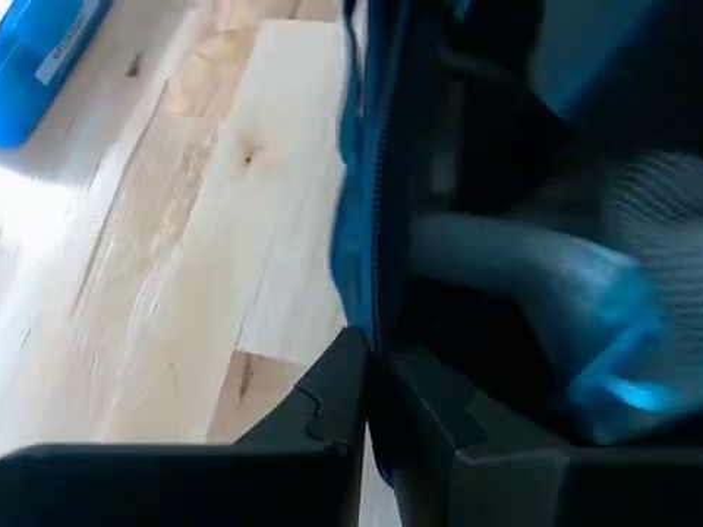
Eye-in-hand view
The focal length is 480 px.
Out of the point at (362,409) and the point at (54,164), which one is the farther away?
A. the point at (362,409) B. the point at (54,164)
B

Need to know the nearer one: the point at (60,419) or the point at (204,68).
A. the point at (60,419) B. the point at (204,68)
A

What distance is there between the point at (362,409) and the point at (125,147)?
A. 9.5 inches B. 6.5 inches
A

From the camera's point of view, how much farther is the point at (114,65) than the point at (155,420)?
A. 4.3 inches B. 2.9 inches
B

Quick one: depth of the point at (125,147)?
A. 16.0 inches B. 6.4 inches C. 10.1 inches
C

